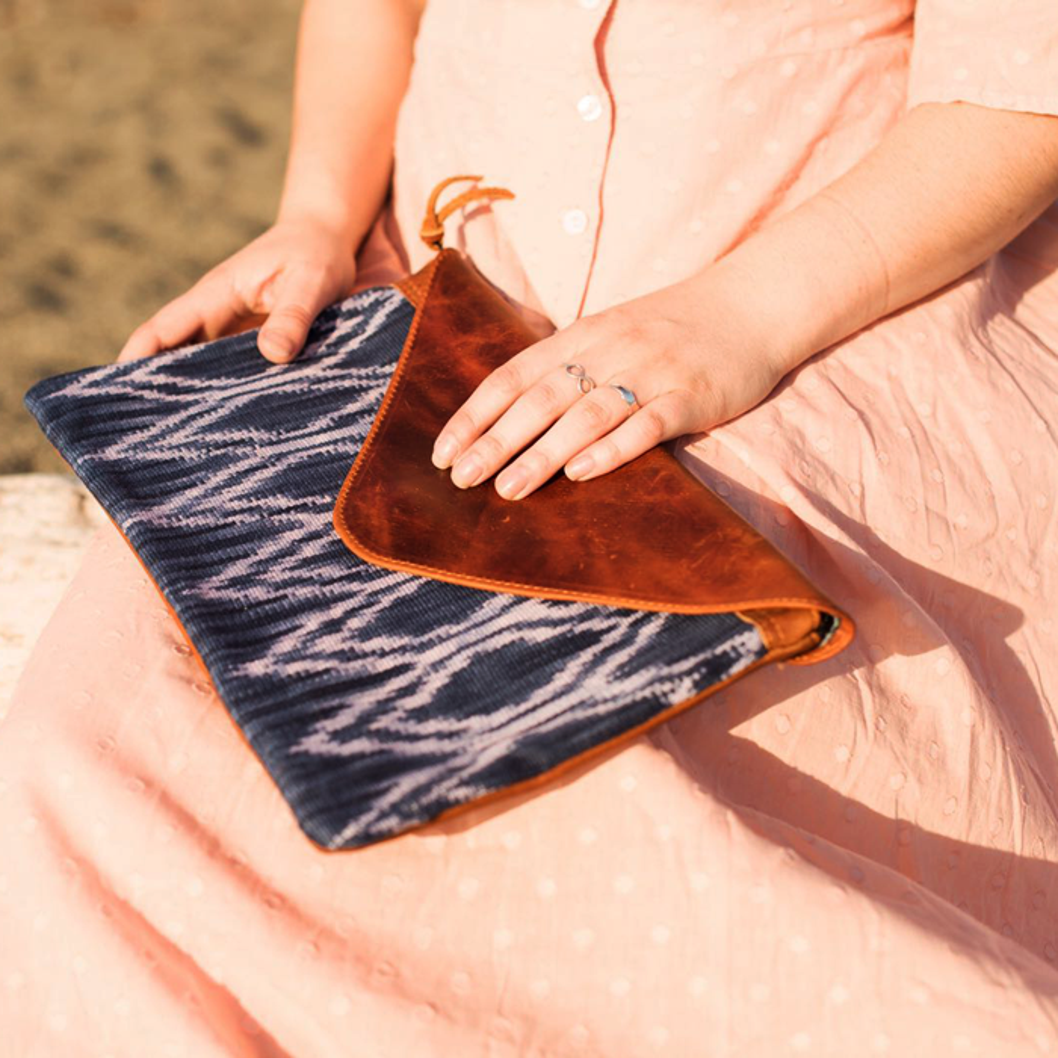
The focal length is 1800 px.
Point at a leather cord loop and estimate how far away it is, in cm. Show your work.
Pixel: (457, 203)
Endpoints: (419, 232), (505, 188)
Size in the image = sqrt((505 - 419)^2 + (232 - 188)^2) = 97 px
True size ≈ 5.0 cm
Depth = focal length * true size / size in the image = 1800 * 5.0 / 97 = 92.8 cm
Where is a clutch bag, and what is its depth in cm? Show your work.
Pixel: (419, 564)
Endpoints: (26, 401), (818, 661)
Size in the image = sqrt((818 - 26)^2 + (661 - 401)^2) = 834 px
True size ≈ 34.4 cm
Depth = focal length * true size / size in the image = 1800 * 34.4 / 834 = 74.2 cm
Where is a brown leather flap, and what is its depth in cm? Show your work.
Pixel: (556, 520)
Endpoints: (384, 402), (833, 652)
Size in the image = sqrt((833 - 384)^2 + (652 - 402)^2) = 514 px
True size ≈ 21.6 cm
Depth = focal length * true size / size in the image = 1800 * 21.6 / 514 = 75.6 cm
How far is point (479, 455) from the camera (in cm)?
78.4
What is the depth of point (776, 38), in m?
0.84
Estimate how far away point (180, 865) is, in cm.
70.2
